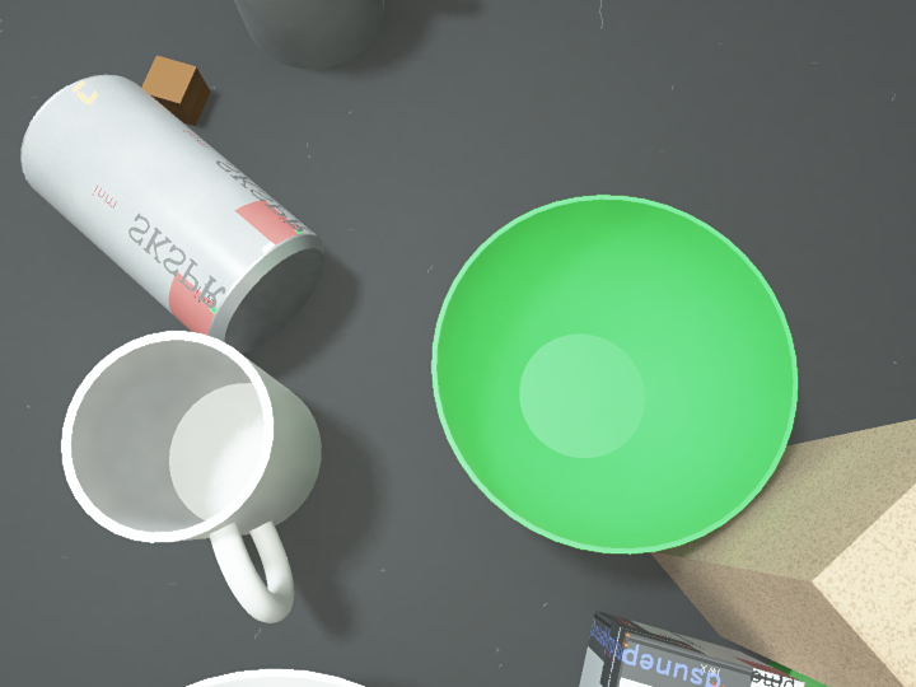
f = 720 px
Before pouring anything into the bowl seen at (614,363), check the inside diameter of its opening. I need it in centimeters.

13

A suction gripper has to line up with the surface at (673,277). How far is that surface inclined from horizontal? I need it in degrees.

65

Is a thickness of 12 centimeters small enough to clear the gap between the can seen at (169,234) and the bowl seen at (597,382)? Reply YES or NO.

NO

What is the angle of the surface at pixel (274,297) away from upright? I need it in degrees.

0

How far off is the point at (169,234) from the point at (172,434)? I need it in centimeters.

9

